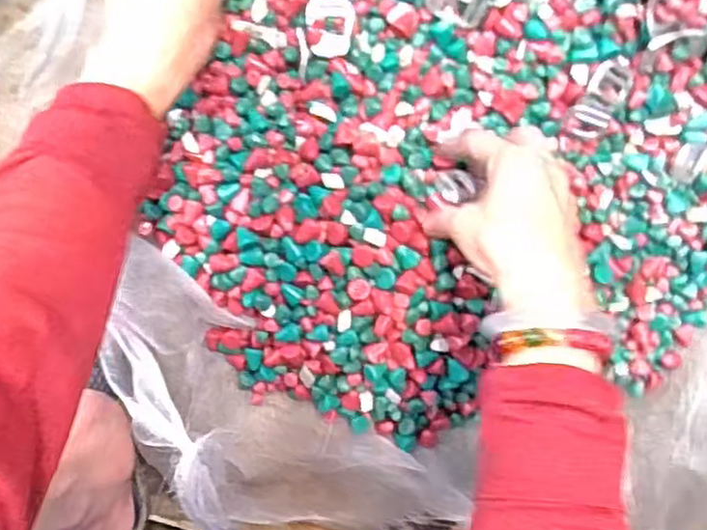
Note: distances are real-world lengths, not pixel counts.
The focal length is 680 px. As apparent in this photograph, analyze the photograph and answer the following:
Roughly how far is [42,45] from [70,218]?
20.3 centimetres

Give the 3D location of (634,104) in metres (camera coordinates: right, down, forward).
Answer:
(0.183, -0.105, 0.492)

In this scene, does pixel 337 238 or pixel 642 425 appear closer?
pixel 337 238

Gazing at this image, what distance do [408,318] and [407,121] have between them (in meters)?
0.135

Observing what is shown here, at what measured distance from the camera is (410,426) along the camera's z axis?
0.506 meters

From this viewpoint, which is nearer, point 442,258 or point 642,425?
point 442,258

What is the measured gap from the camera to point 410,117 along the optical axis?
1.585ft

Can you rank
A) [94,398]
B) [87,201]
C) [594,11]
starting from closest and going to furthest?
[87,201]
[94,398]
[594,11]

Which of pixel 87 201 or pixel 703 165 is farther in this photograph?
pixel 703 165

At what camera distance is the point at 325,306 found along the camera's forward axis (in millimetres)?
464

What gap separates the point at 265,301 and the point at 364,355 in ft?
0.258

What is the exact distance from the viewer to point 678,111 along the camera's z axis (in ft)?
1.616

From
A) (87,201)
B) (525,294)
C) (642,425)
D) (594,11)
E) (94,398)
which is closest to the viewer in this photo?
(87,201)

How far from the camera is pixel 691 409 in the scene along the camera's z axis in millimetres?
530

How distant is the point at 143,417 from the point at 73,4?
272 mm

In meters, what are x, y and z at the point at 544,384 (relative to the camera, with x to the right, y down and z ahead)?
(0.088, 0.057, 0.334)

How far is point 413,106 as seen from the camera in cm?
48.1

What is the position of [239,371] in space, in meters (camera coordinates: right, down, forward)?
(-0.086, 0.079, 0.498)

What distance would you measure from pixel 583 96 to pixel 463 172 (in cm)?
9.3

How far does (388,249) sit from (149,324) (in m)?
0.168

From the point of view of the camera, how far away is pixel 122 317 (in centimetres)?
42.3

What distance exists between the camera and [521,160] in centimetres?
40.0

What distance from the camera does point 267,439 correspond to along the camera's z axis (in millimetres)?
489
